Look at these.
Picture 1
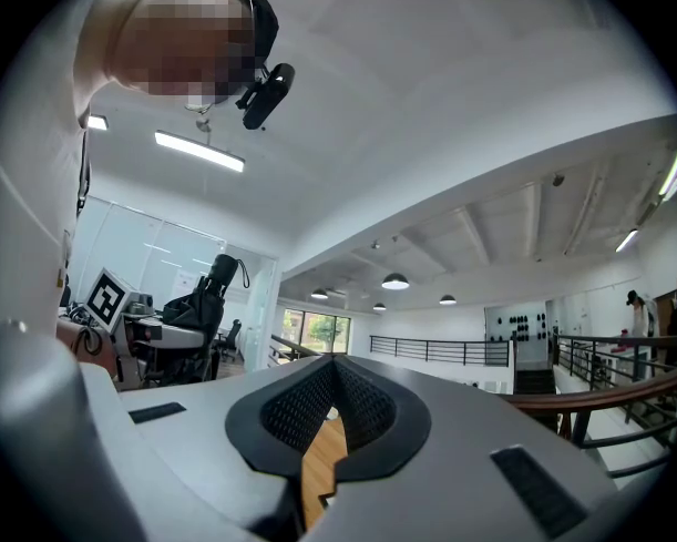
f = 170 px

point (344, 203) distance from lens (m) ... 2.0
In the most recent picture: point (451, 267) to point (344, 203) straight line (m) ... 5.4
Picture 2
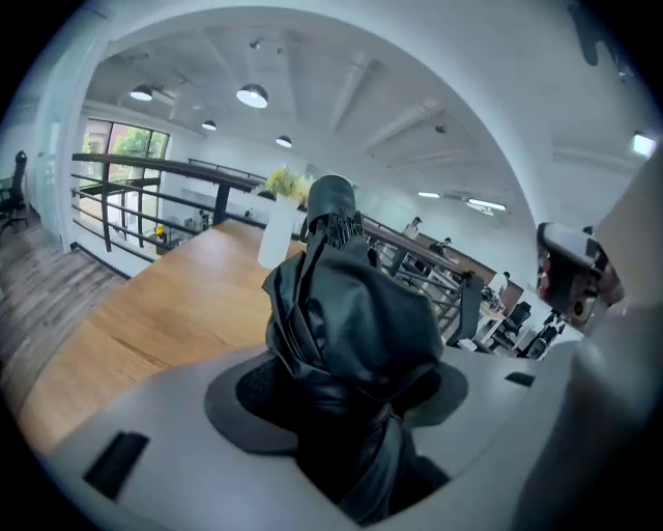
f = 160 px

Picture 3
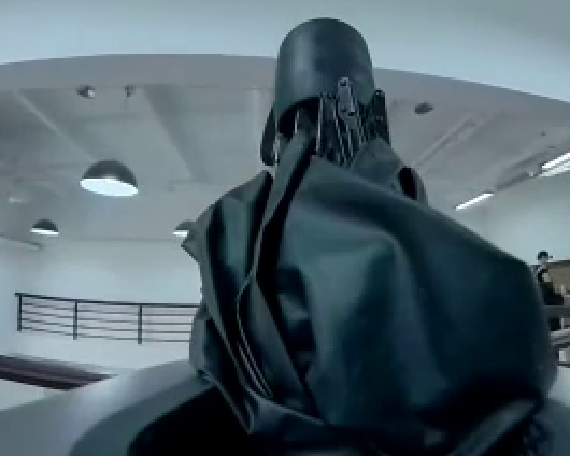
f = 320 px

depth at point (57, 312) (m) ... 6.6
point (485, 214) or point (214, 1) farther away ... point (485, 214)
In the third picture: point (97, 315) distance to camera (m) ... 6.7
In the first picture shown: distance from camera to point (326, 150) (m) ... 2.3
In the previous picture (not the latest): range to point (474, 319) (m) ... 1.3
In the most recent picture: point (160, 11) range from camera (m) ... 1.2
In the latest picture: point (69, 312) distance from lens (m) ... 6.7
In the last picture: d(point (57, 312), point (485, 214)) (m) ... 10.5
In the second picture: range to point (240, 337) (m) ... 0.3
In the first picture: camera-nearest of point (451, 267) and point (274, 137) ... point (274, 137)
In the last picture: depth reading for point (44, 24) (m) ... 1.2
